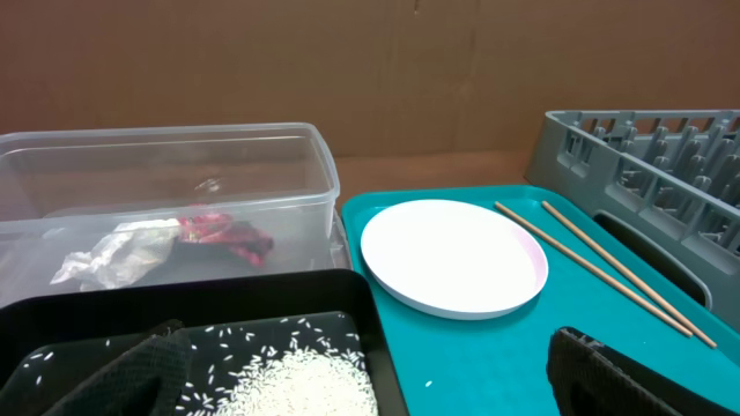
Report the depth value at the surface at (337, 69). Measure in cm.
The range from the camera to the surface at (337, 69) is 55.9 centimeters.
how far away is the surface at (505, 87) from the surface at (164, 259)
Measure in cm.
The distance from the surface at (164, 259) to the surface at (505, 87) is 57.2 centimeters.
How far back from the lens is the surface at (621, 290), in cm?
The surface at (621, 290) sits 36.6 centimeters from the camera.
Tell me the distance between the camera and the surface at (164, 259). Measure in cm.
The camera sees the surface at (164, 259) at a depth of 29.8 centimeters.
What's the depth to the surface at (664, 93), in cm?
The distance between the lens and the surface at (664, 93) is 71.4 centimeters.
